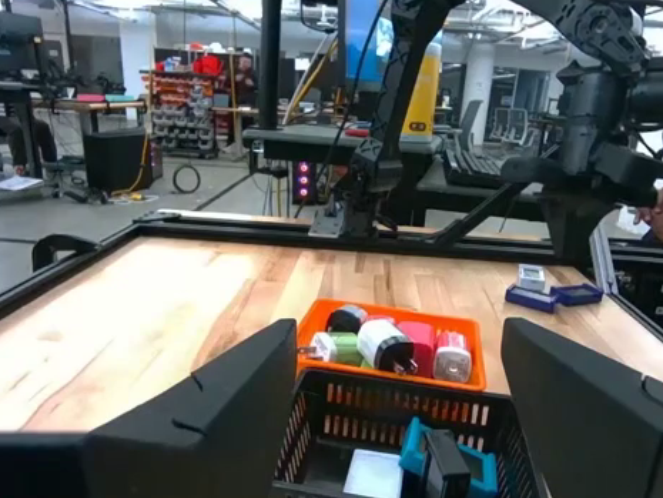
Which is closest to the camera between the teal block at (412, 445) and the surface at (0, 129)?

The teal block at (412, 445)

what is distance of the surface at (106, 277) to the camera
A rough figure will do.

About 607 millimeters

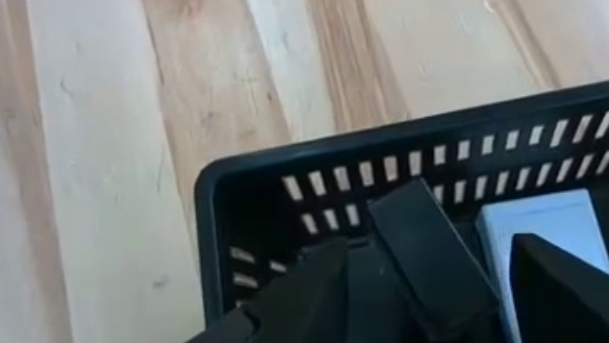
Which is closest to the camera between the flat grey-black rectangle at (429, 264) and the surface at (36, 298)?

The flat grey-black rectangle at (429, 264)

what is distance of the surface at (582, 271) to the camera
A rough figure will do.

About 82 millimeters

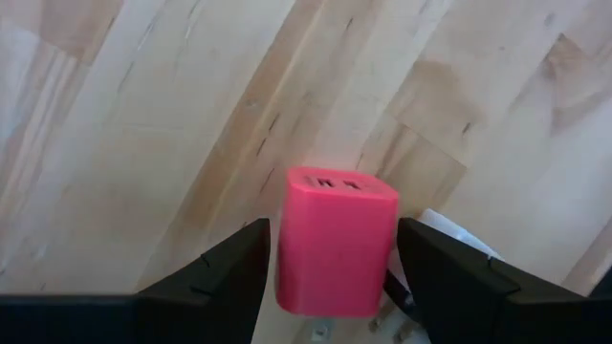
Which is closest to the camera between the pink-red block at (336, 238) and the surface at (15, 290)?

The pink-red block at (336, 238)

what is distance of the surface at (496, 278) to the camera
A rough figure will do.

About 63 millimeters

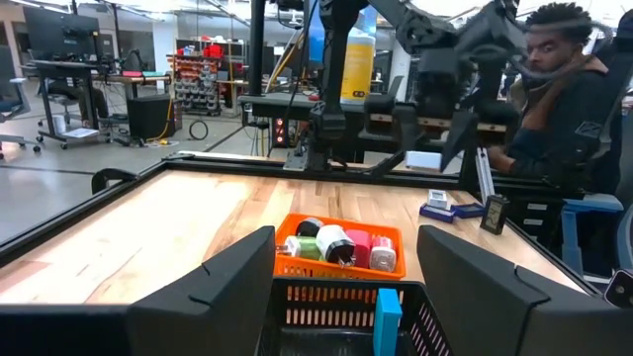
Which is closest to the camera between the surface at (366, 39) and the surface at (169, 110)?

The surface at (366, 39)

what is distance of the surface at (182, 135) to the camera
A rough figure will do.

About 4062 millimeters

